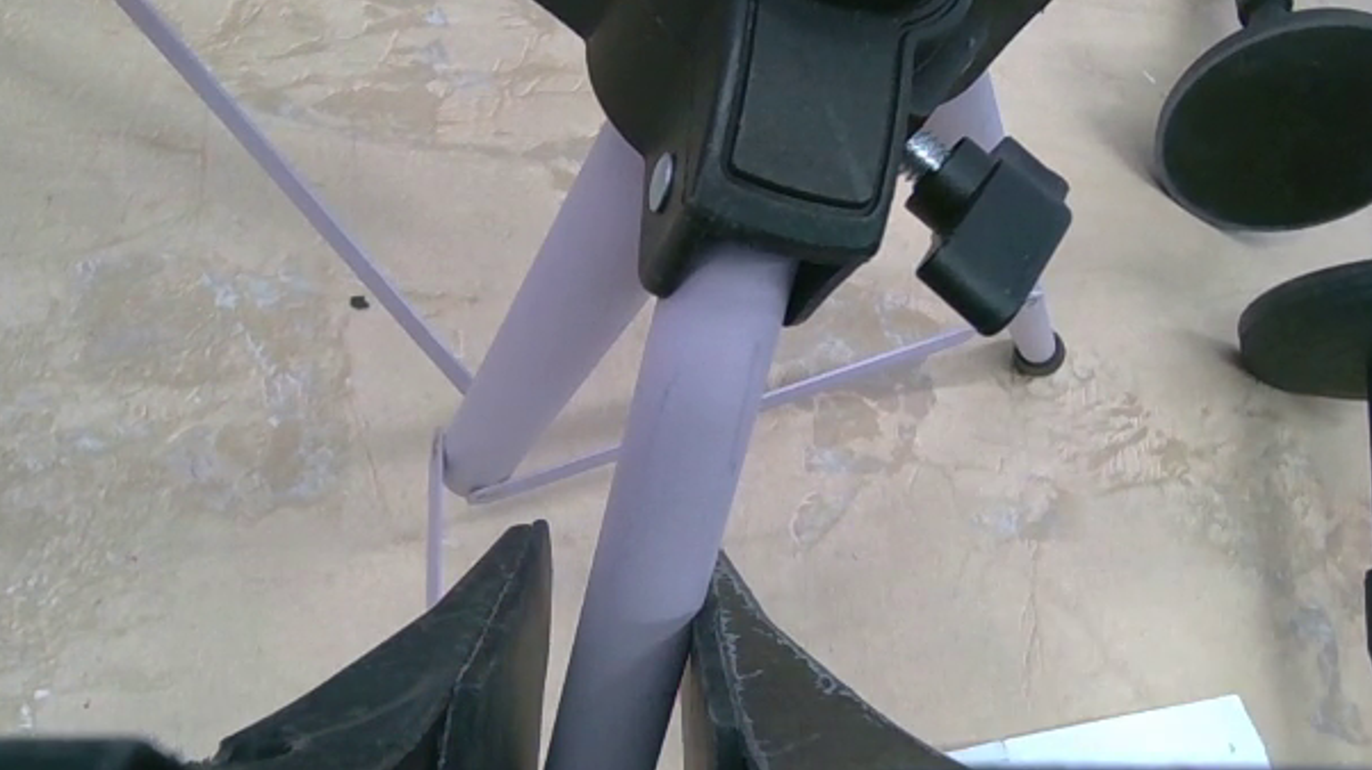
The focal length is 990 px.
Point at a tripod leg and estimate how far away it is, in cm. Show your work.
Location: (716, 320)
Edge pixels: (591, 575), (698, 605)
Span in the image = √((698 − 591)² + (605 − 575)²) = 111 px
True span ≈ 1.2 cm
Depth = focal length × true span ÷ span in the image = 990 × 1.2 ÷ 111 = 10.7 cm
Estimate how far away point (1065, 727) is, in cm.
34.5
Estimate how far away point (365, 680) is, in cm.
8.8
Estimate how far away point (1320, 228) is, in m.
0.52
